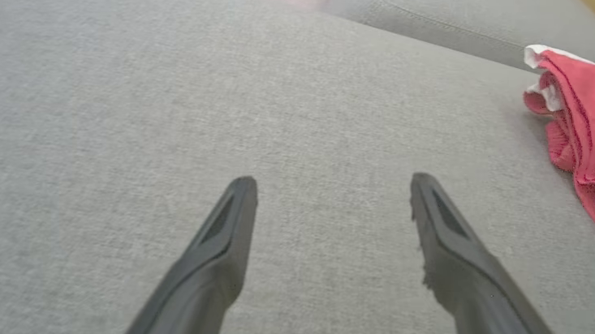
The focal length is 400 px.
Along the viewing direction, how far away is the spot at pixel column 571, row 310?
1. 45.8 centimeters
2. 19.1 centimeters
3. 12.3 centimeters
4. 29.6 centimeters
2. 19.1 centimeters
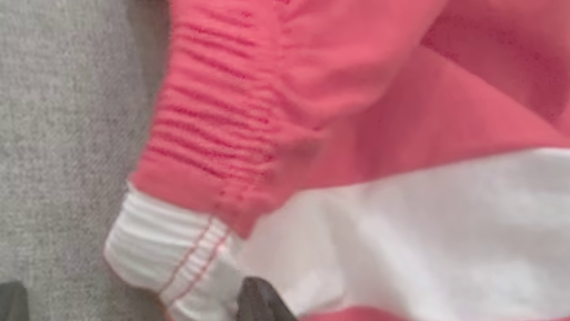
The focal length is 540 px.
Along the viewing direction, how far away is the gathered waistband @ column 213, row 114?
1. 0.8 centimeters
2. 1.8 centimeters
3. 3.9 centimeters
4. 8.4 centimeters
4. 8.4 centimeters
